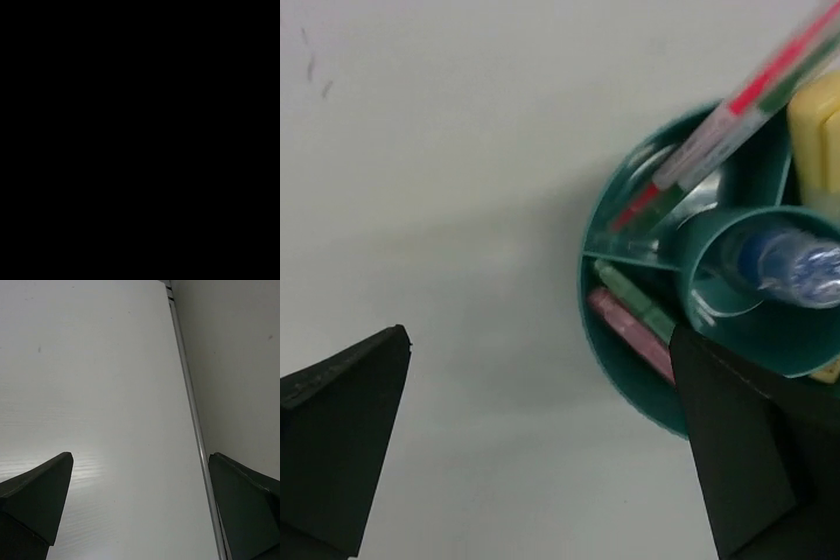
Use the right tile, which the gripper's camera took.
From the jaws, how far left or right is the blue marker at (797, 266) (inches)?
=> Right: 3.0 inches
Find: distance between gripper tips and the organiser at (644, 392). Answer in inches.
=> 3.4 inches
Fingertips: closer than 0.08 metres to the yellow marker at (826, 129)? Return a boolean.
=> False
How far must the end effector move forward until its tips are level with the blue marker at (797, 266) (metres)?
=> 0.007 metres
